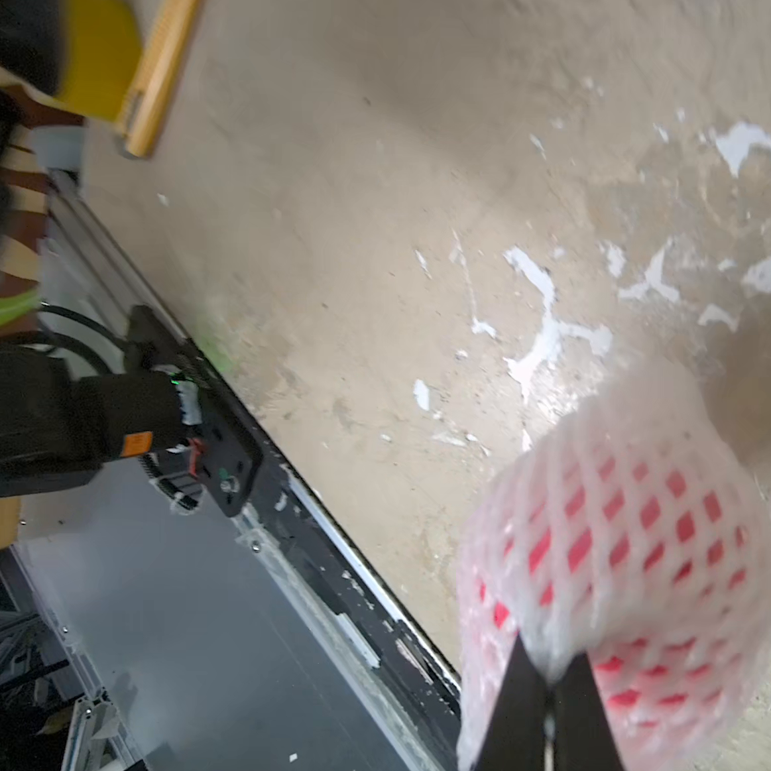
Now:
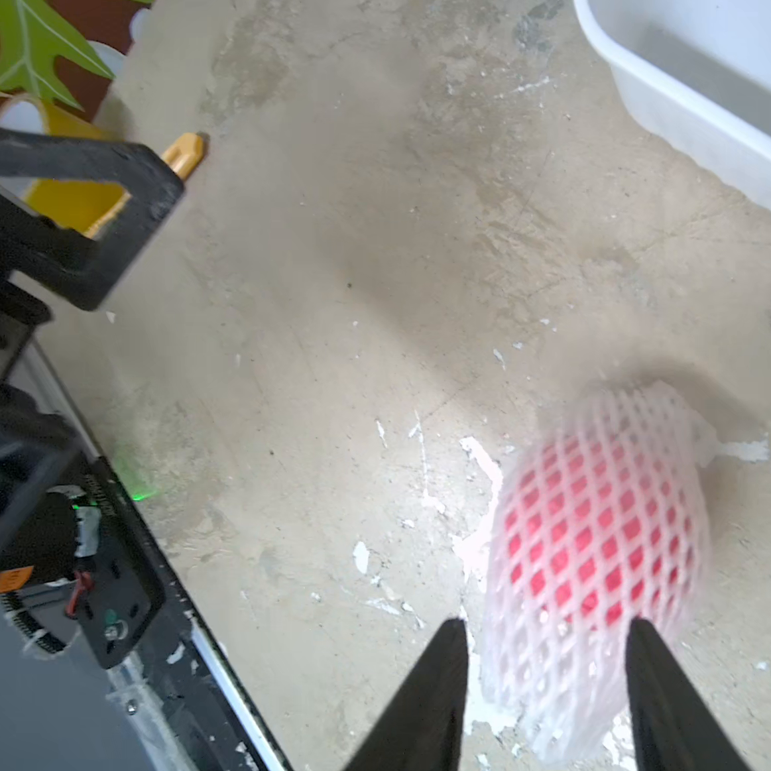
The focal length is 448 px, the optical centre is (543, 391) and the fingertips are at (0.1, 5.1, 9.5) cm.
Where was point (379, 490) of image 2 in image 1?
[429, 324]
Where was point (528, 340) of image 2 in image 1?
[569, 113]
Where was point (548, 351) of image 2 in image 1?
[594, 120]
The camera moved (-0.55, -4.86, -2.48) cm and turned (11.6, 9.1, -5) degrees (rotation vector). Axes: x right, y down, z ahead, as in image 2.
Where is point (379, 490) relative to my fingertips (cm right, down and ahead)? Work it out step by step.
Same point in image 1: (429, 324)
Lens distortion: small, but non-square pixels can throw off triangulation
Depth ~ 27.4 cm
Right of the camera ~ -10.0 cm
Down from the camera ~ 5.6 cm
Offset = (right, down, depth) - fingertips = (-10.0, 5.6, 27.4) - (0.1, 5.1, 9.5) = (-10.1, 0.5, 17.9) cm
Would closing now pinch that exact spot? no
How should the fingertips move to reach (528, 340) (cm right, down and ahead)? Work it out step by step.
Same point in image 1: (569, 113)
Lens distortion: small, but non-square pixels can throw off triangulation
Depth ~ 24.9 cm
Right of the camera = (x - centre x) * depth / focal length = (528 - 543) * 24.9 / 448 = -0.8 cm
Down from the camera = (y - centre y) * depth / focal length = (340 - 391) * 24.9 / 448 = -2.8 cm
Offset = (right, down, depth) - fingertips = (-0.8, -2.8, 24.9) - (0.1, 5.1, 9.5) = (-0.9, -7.9, 15.4) cm
Would closing now pinch that exact spot? no
